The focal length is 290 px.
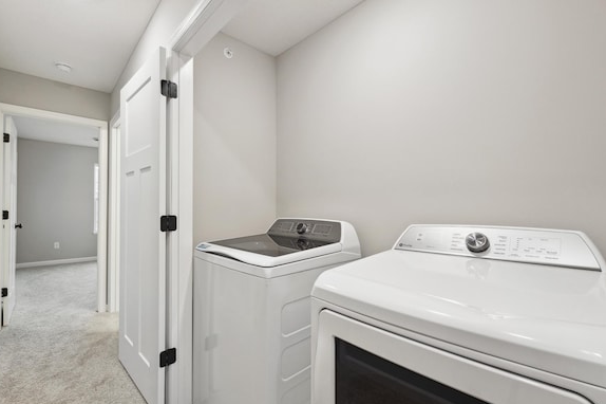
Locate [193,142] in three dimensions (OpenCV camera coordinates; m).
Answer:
(-0.66, -0.36, 1.73)

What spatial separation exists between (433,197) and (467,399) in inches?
39.3

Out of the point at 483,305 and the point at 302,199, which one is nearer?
the point at 483,305

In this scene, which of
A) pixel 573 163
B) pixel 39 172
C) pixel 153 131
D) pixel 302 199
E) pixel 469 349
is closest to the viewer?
pixel 469 349

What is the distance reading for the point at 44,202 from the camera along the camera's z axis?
5.17 m

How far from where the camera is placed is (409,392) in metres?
0.66

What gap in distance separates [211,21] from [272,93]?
97 cm

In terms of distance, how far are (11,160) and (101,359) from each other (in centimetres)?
229

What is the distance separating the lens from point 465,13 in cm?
135

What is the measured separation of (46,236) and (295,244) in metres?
5.94

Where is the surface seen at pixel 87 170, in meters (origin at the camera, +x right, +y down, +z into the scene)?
(-4.30, -0.62, 5.58)

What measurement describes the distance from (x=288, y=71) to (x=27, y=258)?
5900mm

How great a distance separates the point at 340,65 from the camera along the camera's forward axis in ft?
6.04

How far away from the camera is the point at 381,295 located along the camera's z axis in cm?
73

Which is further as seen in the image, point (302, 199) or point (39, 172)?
point (39, 172)

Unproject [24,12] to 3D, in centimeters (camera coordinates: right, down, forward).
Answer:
(-185, -126, 186)

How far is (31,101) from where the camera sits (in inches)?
105

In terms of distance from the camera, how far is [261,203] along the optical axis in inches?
84.2

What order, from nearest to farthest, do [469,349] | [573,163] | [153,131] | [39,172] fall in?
1. [469,349]
2. [573,163]
3. [153,131]
4. [39,172]

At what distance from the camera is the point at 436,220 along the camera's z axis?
1.42 m

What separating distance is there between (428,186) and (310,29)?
52.2 inches

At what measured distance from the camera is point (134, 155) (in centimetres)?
178

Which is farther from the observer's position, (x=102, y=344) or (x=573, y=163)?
(x=102, y=344)
